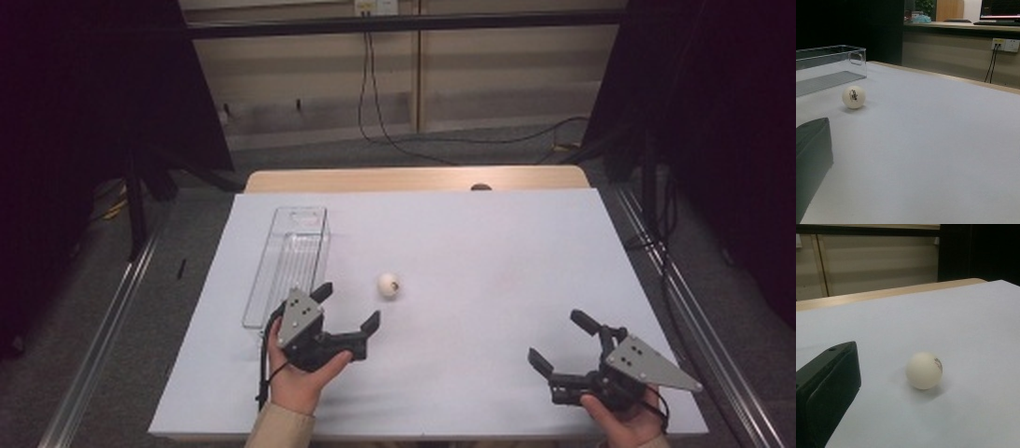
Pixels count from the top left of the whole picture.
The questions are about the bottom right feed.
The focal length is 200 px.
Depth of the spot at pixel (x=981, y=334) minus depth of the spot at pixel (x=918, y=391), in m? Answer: 0.103 meters
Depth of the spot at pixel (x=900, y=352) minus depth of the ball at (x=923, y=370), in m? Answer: 0.078 meters
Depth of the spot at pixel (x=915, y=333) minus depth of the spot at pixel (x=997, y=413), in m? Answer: 0.125 meters
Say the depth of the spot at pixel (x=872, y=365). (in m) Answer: 0.258 meters
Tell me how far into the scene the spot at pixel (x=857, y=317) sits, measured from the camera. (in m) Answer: 0.362 meters
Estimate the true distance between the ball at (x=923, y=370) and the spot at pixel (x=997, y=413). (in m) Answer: 0.089 meters
